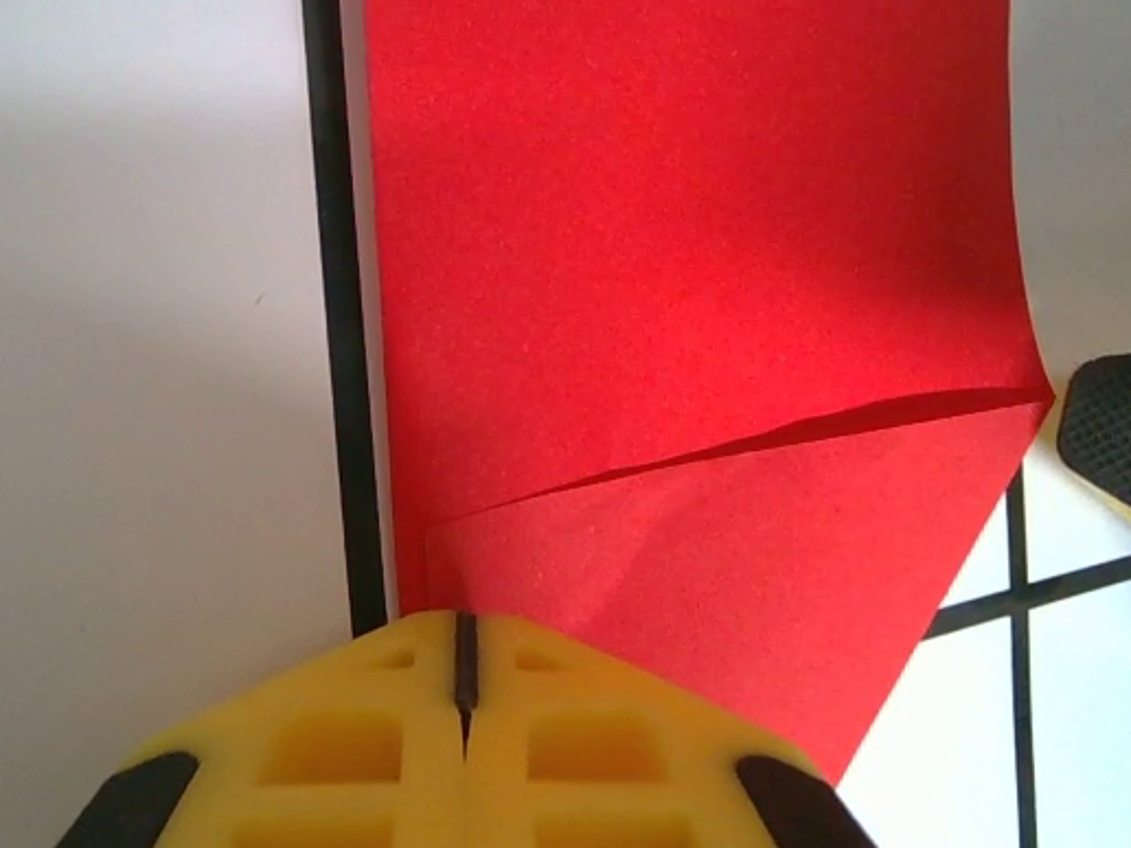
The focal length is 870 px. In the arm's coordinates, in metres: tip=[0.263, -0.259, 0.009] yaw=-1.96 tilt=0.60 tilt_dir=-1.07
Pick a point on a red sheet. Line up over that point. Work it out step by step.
Red sheet: pixel (680, 209)
Spot straight below the gripper: (457, 650)
Offset right in the image ≈ 0.028 m
Offset up in the image ≈ 0.050 m
Image right, in the arm's axes = (cos(yaw), sin(yaw)) = (cos(-1.96), sin(-1.96)) = (-0.379, -0.925)
Image up, in the arm's axes = (-sin(yaw), cos(yaw)) = (0.925, -0.379)
Move = offset right × image right + offset up × image up = 0.028 × (-0.379, -0.925) + 0.050 × (0.925, -0.379) = (0.036, -0.045) m
Target = tip + move = (0.263, -0.259) + (0.036, -0.045) = (0.299, -0.304) m
Distance to move = √(0.036² + (-0.045)²) = 0.058 m
Lined up to begin with (within 0.02 m)? 0.058 ≥ 0.02, so no
